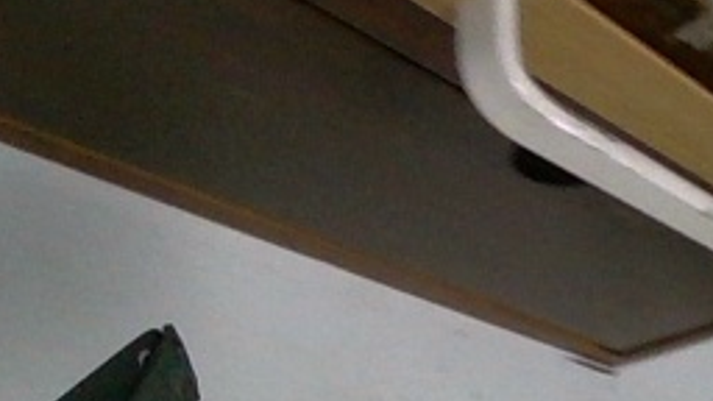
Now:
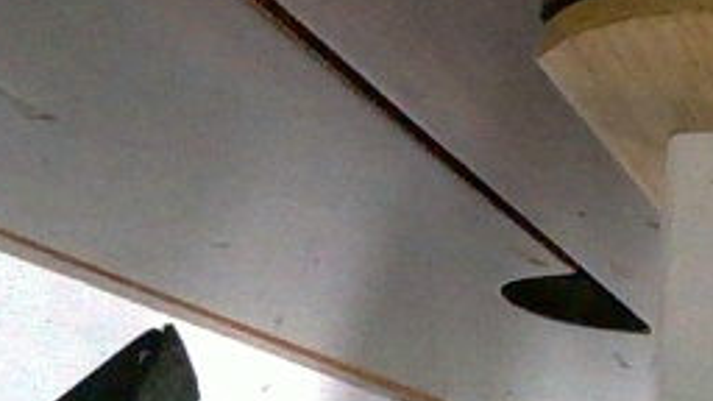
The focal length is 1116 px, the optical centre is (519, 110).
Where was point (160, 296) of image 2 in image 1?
[372, 255]
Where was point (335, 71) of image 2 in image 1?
[345, 28]
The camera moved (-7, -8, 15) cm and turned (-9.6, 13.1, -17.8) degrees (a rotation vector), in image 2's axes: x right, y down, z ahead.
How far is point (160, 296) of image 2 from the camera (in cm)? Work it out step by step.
In image 1: (372, 255)
Lens distortion: small
With the camera's turn undone = (372, 255) rotated by (9.6, -13.1, 17.8) degrees = (94, -23)
Disparity in y = -23 − 296 = -319 px
Pixels from centre = -23 − 110 = -133 px
Depth = (focal length × move down − pixels from centre × move ahead) ÷ disparity = (1116 × (-8) − (-133) × 15) ÷ (-319) = (-8928 − (-1995)) ÷ (-319) = -6933 ÷ (-319) = 21.7 cm
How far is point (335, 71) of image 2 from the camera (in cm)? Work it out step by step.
In image 1: (345, 28)
Lens distortion: small
With the camera's turn undone = (345, 28) rotated by (9.6, -13.1, 17.8) degrees = (131, -270)
Disparity in y = -270 − 71 = -341 px
Pixels from centre = -270 − 110 = -380 px
Depth = (focal length × move down − pixels from centre × move ahead) ÷ disparity = (1116 × (-8) − (-380) × 15) ÷ (-341) = (-8928 − (-5700)) ÷ (-341) = -3228 ÷ (-341) = 9.5 cm
